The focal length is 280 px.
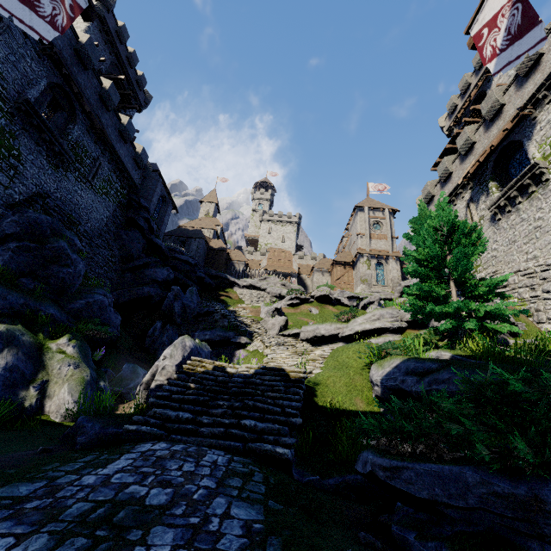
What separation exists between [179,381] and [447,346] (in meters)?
9.24

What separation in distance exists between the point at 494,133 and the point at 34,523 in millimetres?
27952

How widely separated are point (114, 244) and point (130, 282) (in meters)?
3.74

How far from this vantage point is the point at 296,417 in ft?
22.0

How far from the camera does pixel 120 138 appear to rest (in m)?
24.5

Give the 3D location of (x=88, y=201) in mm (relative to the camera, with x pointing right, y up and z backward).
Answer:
(-14794, 5884, -21766)

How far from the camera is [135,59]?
33.8 metres

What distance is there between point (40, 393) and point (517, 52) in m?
14.8

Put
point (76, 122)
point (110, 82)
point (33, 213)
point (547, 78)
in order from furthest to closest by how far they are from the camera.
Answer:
point (110, 82) → point (76, 122) → point (547, 78) → point (33, 213)

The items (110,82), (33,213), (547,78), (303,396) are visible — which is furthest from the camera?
(110,82)

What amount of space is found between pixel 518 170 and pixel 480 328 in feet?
50.0

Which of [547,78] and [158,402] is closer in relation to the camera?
[158,402]

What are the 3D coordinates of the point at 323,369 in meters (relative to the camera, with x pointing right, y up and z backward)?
(2.05, -4.04, -11.80)

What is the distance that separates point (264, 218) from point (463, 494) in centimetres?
7537

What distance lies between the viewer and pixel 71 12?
20.6ft

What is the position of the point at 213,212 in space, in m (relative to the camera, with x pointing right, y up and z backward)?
(-13.43, 13.81, -60.12)

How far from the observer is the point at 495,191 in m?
19.6

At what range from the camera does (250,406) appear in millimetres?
6941

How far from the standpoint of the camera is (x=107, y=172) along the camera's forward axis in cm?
2367

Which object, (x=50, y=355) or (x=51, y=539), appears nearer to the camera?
(x=51, y=539)

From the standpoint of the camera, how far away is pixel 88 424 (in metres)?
5.50

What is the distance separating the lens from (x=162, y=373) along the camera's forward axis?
337 inches

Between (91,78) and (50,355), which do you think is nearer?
(50,355)
